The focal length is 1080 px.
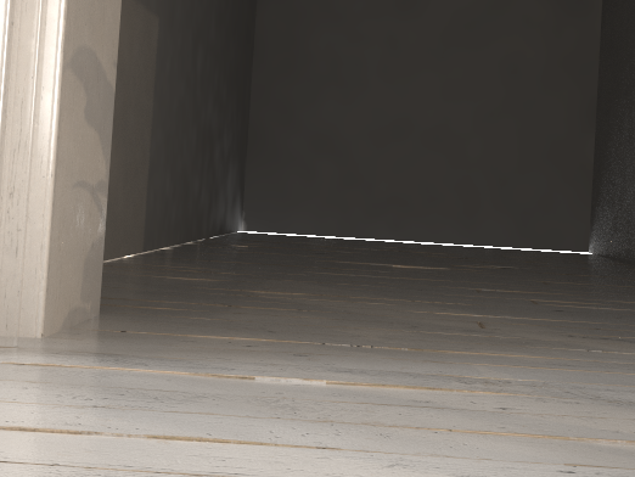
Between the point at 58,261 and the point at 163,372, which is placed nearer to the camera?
the point at 163,372

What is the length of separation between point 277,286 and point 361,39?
15.7ft

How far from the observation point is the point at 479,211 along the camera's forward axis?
26.6 feet

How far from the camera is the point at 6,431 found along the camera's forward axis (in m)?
1.41

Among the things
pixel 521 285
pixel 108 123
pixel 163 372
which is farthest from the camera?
pixel 521 285

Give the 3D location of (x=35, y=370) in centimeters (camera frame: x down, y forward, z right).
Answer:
(22, 184, -47)

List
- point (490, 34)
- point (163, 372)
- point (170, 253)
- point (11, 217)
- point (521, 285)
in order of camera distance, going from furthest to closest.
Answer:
point (490, 34)
point (170, 253)
point (521, 285)
point (11, 217)
point (163, 372)

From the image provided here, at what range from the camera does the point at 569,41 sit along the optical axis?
802cm

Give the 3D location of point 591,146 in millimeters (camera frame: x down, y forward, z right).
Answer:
(-696, 8041, 2084)

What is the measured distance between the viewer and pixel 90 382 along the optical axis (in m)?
1.77

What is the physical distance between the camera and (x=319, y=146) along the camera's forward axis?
818 centimetres

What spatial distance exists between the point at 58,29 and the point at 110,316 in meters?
0.73

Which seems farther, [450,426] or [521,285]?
[521,285]

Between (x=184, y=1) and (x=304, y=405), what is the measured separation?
13.6 feet

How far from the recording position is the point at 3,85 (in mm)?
2163

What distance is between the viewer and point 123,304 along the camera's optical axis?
9.41ft

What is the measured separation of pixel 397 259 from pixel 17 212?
362 centimetres

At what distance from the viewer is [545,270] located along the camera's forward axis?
17.9ft

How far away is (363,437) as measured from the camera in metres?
1.46

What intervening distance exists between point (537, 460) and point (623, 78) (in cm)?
612

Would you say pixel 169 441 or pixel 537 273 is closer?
pixel 169 441

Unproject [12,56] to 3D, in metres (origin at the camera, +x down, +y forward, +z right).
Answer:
(-0.37, 2.17, -0.61)

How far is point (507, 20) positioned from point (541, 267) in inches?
115
